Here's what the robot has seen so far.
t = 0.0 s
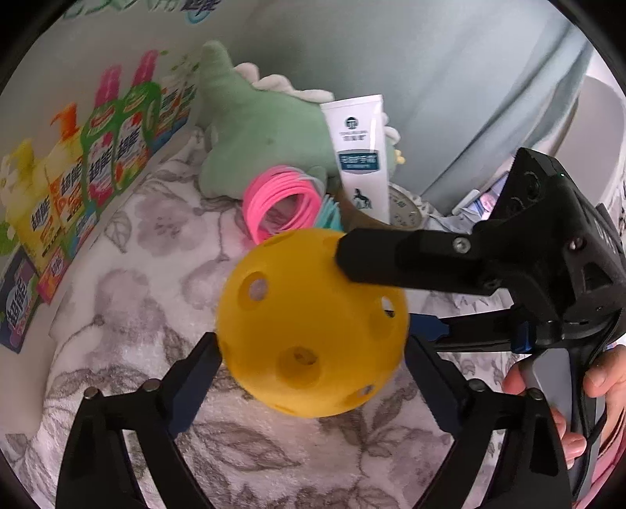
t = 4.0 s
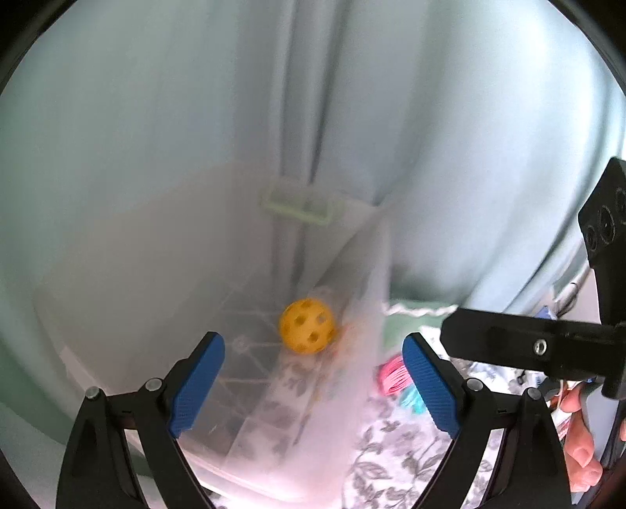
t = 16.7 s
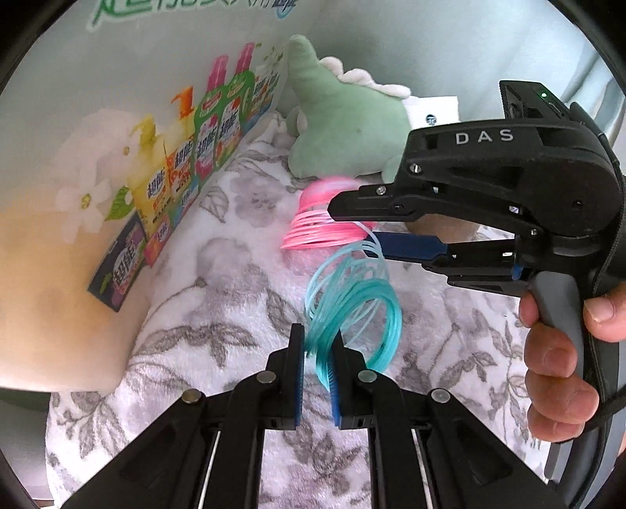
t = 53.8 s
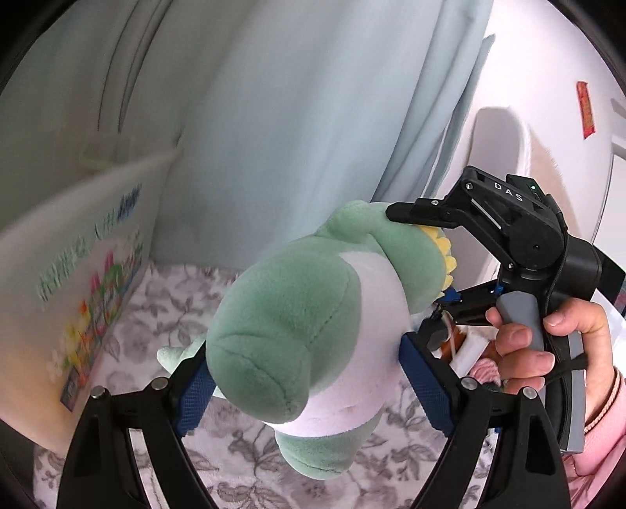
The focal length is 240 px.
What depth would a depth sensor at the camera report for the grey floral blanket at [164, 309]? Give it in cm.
27.1 centimeters
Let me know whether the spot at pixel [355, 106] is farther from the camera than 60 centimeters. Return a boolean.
false
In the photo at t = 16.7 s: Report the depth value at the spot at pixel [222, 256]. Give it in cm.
16.2 centimeters
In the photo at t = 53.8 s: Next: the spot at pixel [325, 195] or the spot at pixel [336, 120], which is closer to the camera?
the spot at pixel [336, 120]
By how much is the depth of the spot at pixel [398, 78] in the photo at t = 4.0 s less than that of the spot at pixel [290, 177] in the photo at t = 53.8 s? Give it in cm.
13.6 centimeters
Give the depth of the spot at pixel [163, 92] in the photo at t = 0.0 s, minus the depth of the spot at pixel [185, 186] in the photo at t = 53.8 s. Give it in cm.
-22.9 centimeters
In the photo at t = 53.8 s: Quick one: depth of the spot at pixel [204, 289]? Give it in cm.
33.8 centimeters
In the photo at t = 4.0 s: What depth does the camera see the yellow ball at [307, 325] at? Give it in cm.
35.8 centimeters
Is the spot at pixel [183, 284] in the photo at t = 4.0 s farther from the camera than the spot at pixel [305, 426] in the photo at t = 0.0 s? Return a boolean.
true
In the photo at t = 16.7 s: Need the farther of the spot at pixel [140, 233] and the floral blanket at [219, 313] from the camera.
the floral blanket at [219, 313]
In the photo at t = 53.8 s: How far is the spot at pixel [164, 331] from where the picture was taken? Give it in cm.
24.3 centimeters
